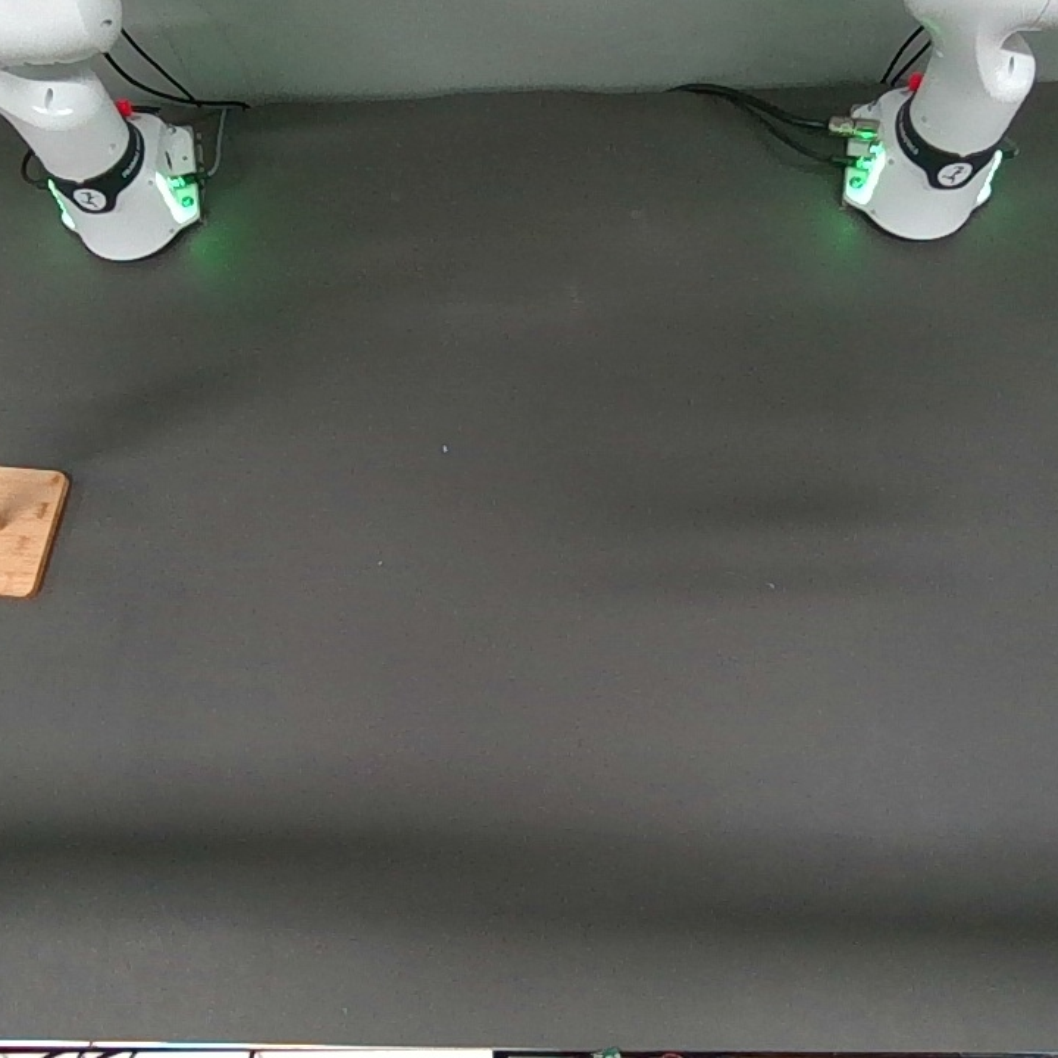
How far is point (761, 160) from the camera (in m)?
1.28
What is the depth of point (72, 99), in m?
1.05
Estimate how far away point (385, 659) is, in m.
1.07
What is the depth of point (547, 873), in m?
0.98
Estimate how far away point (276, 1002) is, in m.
0.95
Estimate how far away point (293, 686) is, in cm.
106.1
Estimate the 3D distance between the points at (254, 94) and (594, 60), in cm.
48.1
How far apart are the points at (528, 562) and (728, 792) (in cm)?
33.0
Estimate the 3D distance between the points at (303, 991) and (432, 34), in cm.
115.4
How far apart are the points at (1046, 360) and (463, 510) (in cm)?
72.8
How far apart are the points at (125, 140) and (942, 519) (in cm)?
105.6
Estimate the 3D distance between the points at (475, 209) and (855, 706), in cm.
77.3
